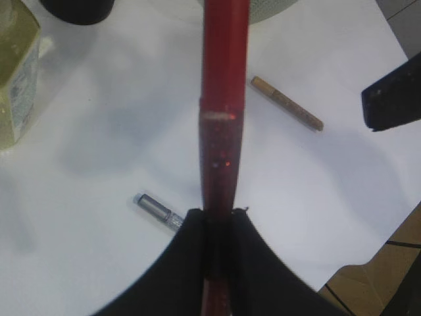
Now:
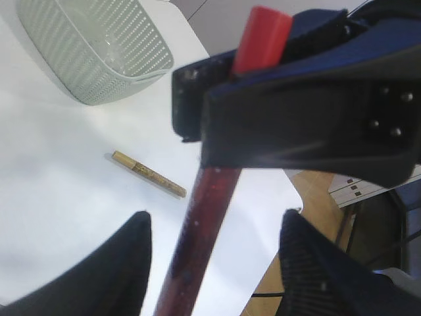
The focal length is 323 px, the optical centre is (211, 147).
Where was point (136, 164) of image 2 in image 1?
[274, 91]
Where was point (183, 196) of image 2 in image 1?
[320, 130]
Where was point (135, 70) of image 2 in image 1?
out of view
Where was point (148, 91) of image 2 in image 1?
[288, 13]
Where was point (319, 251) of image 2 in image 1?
on the gripper
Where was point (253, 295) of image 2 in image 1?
[389, 243]
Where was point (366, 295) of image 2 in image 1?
on the gripper
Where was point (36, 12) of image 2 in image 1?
out of view
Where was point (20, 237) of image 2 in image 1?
[176, 150]
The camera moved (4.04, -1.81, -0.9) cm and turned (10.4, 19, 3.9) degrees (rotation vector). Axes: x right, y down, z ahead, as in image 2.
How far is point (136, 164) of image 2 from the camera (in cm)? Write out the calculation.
Same point in image 1: (274, 91)
Lens distortion: small
With the camera's turn undone = (274, 91) rotated by (-10.4, -19, -3.9) degrees = (164, 150)
Shift in x = 164 − 136 = 28 px
Pixels from centre = 164 − 211 = -47 px
Depth = (focal length × move right − pixels from centre × move ahead) ÷ shift = (323 × 4.04 − (-47) × (-0.9)) ÷ 28 = (1304.92 − 42.3) ÷ 28 = 1262.62 ÷ 28 = 45.1 cm
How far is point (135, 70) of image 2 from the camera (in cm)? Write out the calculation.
Same point in image 1: out of view, so can't triangulate
Depth by eye ≈ 52.4 cm
